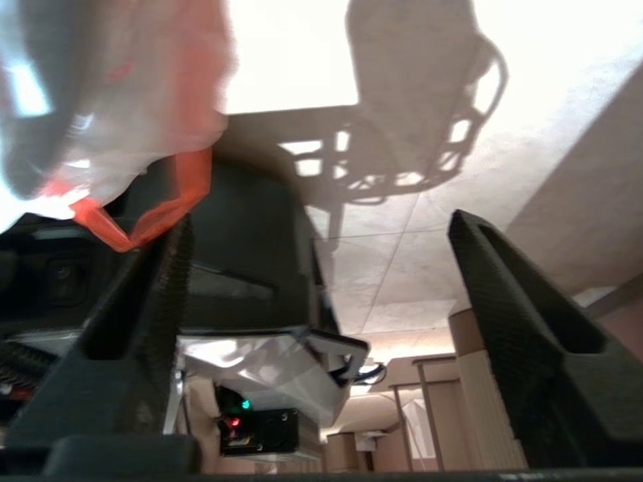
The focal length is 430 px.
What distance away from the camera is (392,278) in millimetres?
808

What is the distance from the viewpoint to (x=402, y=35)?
37.8cm

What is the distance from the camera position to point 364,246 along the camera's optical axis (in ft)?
2.276

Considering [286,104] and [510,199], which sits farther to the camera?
[510,199]

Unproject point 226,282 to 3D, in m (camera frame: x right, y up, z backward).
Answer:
(-0.071, -0.030, -0.312)

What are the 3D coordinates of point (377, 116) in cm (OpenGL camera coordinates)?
(5.6, 13.0, -45.6)

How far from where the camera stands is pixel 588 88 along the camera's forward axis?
45.7 centimetres

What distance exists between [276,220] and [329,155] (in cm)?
12.3

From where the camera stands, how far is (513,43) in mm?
400

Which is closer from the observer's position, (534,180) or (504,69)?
(504,69)

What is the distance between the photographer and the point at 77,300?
0.250m

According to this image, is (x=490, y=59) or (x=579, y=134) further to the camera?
(x=579, y=134)

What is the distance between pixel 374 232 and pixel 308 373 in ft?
0.947

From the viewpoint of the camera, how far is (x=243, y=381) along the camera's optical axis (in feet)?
1.215

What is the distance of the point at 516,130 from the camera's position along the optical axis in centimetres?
50.0

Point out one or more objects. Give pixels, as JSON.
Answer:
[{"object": "red-edged handle", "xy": [143, 213]}]

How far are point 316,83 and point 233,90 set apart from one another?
0.261 ft

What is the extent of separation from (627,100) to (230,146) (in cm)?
42.4
